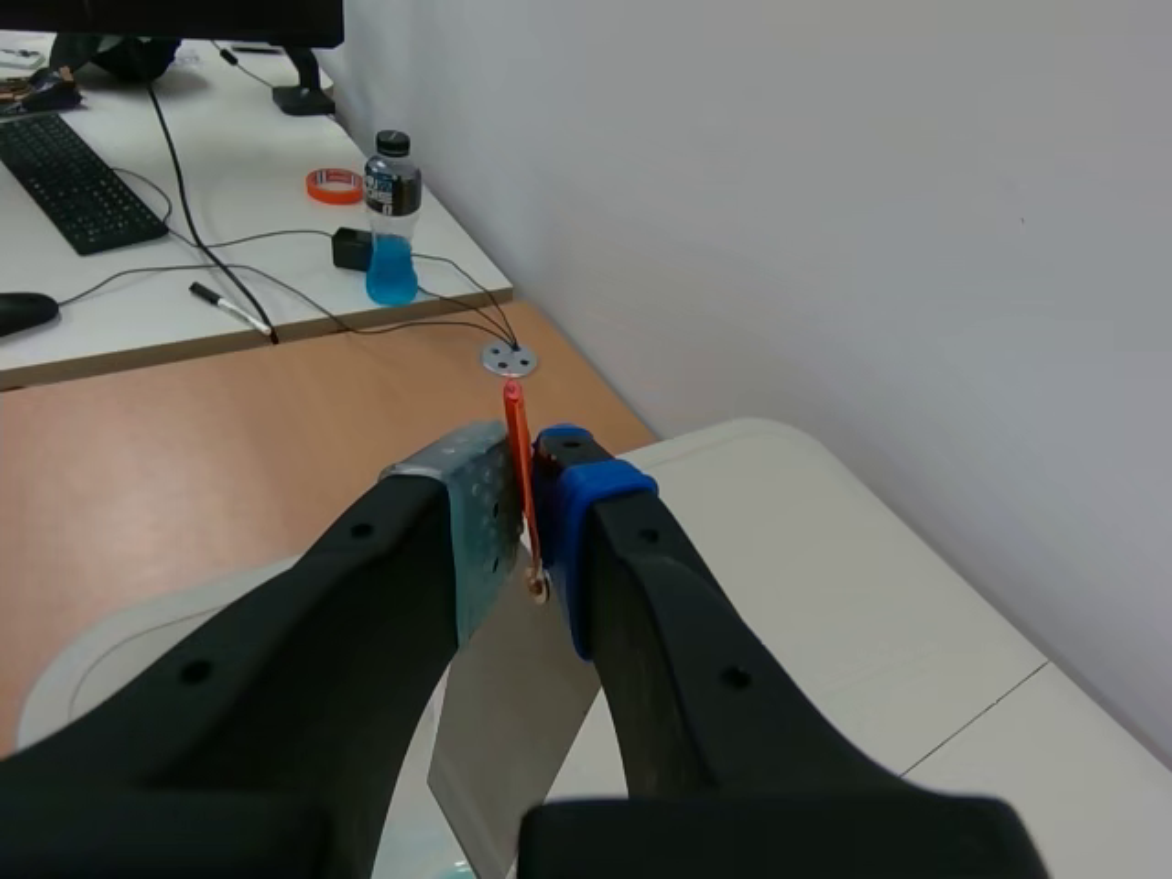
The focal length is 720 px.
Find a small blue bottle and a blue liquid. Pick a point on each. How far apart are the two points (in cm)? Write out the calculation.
Small blue bottle: at (392, 174), depth ≈ 85.5 cm
Blue liquid: at (392, 284), depth ≈ 97.4 cm
Offset in the image plane ≈ 11.2 cm
Depth offset = 97.4 - 85.5 = 11.9 cm
Distance = √(offset in the image plane² + depth offset²) = √(11.2² + 11.9²) = 16.3 cm
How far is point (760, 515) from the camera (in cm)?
52.6
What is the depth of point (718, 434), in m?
0.582
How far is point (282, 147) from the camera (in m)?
1.244
